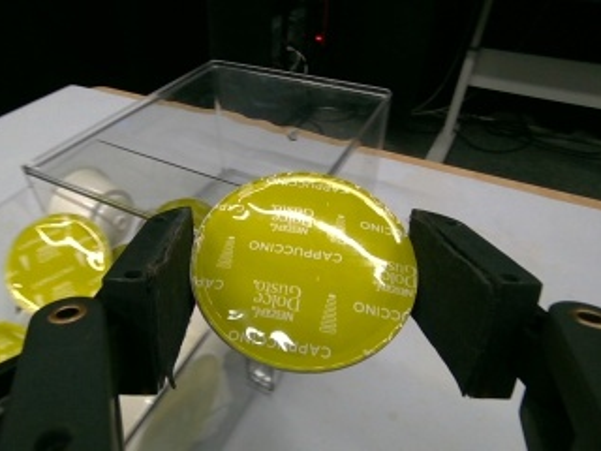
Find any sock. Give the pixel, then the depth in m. not in the image
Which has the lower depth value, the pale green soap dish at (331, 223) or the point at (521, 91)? not in frame
Give the pixel coordinates of a yellow-lidded coffee capsule. (305, 271)
